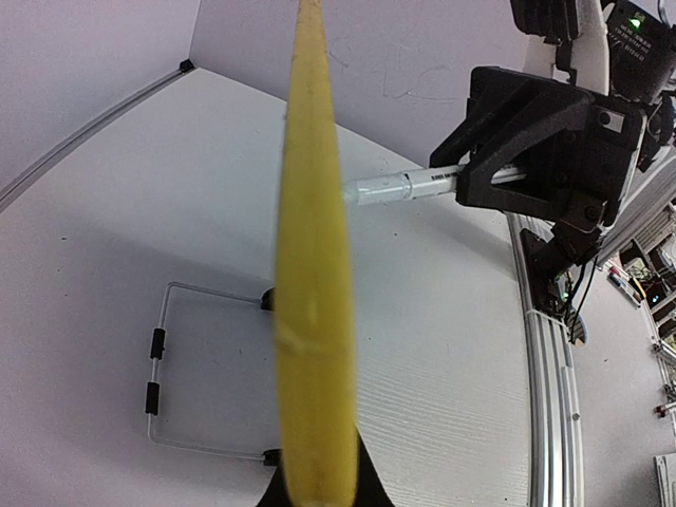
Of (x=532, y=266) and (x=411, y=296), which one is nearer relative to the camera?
(x=411, y=296)

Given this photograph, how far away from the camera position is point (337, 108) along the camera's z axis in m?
0.667

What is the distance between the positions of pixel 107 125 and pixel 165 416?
1.393 ft

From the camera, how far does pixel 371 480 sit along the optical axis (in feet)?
0.244

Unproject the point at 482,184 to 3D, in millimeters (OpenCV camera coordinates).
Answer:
(59, -24, 128)

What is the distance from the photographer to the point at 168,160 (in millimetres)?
447

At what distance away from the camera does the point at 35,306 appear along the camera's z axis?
0.261 metres

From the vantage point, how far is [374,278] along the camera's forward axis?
44.5 cm

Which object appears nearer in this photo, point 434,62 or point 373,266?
point 373,266

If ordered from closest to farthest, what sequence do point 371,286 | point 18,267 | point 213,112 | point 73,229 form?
point 18,267, point 73,229, point 371,286, point 213,112

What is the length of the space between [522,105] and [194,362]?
1.031 feet

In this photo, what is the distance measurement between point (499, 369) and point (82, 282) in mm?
502

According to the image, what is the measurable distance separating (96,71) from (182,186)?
251 mm

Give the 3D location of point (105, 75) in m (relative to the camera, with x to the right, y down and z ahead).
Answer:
(-0.351, -0.269, 0.445)

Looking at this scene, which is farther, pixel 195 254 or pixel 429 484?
pixel 195 254

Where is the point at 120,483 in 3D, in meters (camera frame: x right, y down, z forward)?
(-0.164, 0.186, 0.208)

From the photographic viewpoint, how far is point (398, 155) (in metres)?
0.674

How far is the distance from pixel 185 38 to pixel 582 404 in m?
0.979

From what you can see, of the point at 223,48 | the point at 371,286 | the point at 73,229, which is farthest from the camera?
the point at 223,48

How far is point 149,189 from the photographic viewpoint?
1.323 feet

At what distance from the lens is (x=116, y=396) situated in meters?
0.251

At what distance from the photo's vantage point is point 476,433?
0.350m

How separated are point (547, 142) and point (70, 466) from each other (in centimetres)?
38.8
